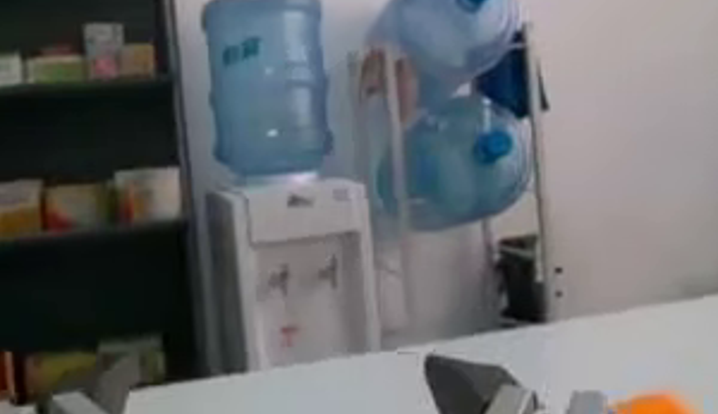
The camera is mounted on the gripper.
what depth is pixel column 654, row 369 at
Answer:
2.0 feet
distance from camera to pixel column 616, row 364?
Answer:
2.1 feet
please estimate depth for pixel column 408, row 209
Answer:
5.9 feet
